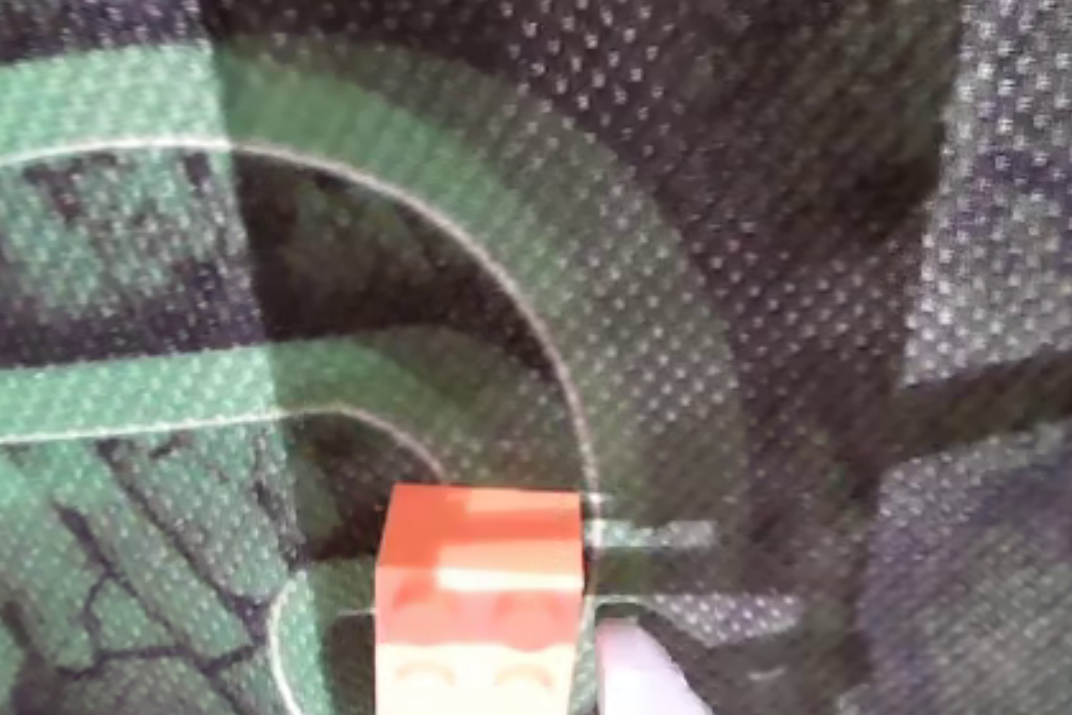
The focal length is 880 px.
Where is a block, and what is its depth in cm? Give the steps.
Location: (478, 588)
Edges: (376, 663), (573, 663)
Size in the image = 573 - 376 = 197 px
Actual size ≈ 1.9 cm
Distance from the camera = focal length * actual size / size in the image = 880 * 1.9 / 197 = 8.5 cm
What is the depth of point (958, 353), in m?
0.08
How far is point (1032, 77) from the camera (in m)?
0.07
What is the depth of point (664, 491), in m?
0.09
